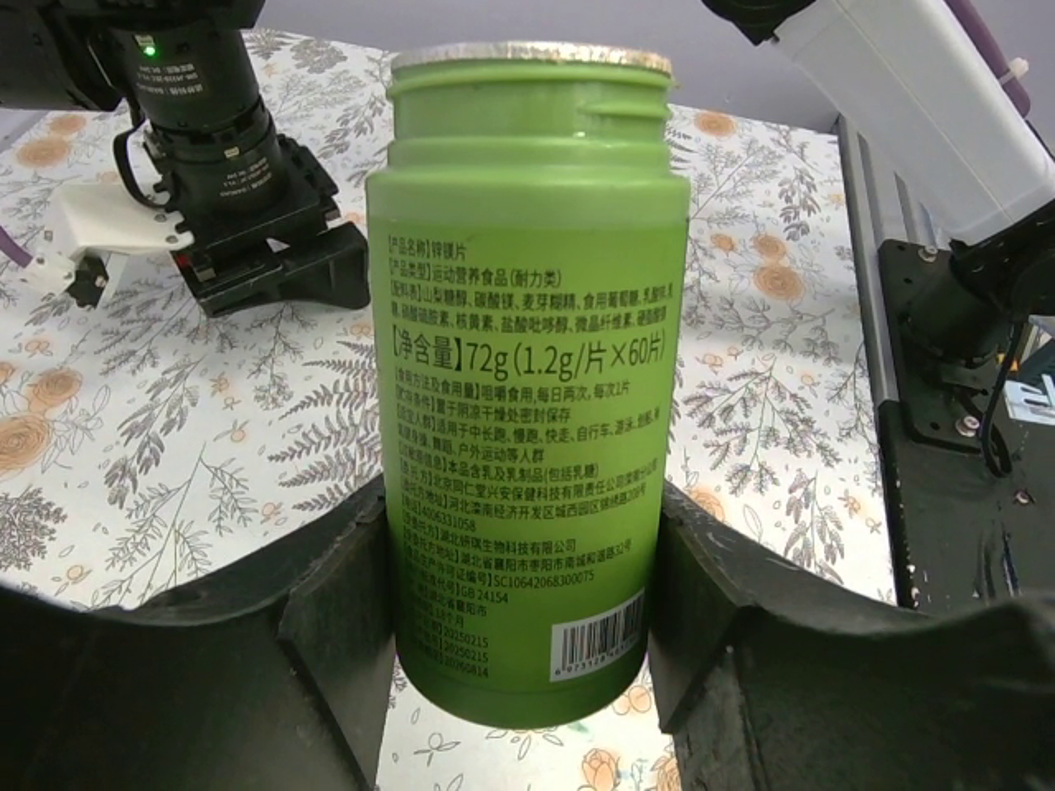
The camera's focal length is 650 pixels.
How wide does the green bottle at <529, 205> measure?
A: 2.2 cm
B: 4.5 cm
B
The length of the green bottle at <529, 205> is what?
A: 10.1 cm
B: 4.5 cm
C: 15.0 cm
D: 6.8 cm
A
